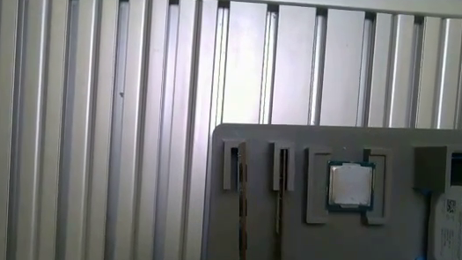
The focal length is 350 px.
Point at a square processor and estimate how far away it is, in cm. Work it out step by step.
Pixel: (350, 179)
Edges: (349, 211), (351, 162)
Size in pixels = sqrt((351 - 349)**2 + (211 - 162)**2) = 49 px
True size ~ 3.6 cm
Distance = focal length * true size / size in pixels = 350 * 3.6 / 49 = 25.7 cm
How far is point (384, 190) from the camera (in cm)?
26.1
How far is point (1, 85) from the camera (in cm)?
27.3
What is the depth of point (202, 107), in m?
0.28
